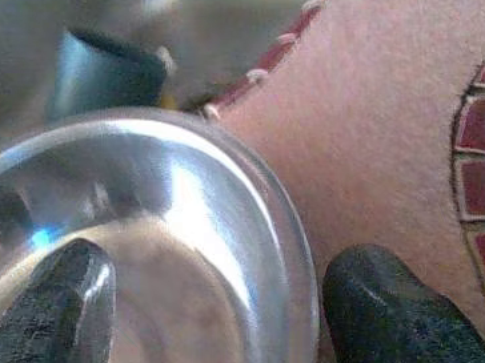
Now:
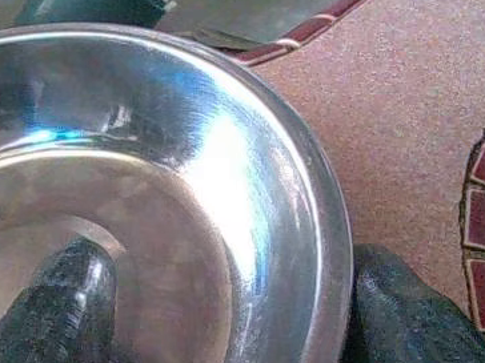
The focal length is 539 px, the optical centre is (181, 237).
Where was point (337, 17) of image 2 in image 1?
[297, 34]
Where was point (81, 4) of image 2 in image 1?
[91, 92]
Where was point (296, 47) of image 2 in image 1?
[263, 75]
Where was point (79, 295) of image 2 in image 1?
on the gripper
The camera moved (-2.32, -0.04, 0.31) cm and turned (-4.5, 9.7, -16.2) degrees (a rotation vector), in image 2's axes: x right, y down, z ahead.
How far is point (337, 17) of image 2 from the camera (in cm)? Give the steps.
Match in image 1: (297, 34)
Lens distortion: small
With the camera's turn undone = (297, 34) rotated by (4.5, -9.7, 16.2) degrees = (265, 20)
Parallax in x = 265 - 337 = -72 px
Pixels from centre = 265 - 181 = 84 px
Depth = (focal length * move right - pixels from centre * move ahead) / parallax = (539 * (-2.32) - 84 * 0.31) / (-72) = (-1250.48 - 26.04) / (-72) = -1276.52 / (-72) = 17.7 cm
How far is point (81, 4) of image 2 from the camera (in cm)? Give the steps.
Match in image 1: (91, 92)
Lens distortion: small
With the camera's turn undone = (91, 92) rotated by (4.5, -9.7, 16.2) degrees = (45, 5)
Parallax in x = 45 - 81 = -36 px
Pixels from centre = 45 - 181 = -136 px
Depth = (focal length * move right - pixels from centre * move ahead) / parallax = (539 * (-2.32) - (-136) * 0.31) / (-36) = (-1250.48 - (-42.16)) / (-36) = -1208.32 / (-36) = 33.6 cm
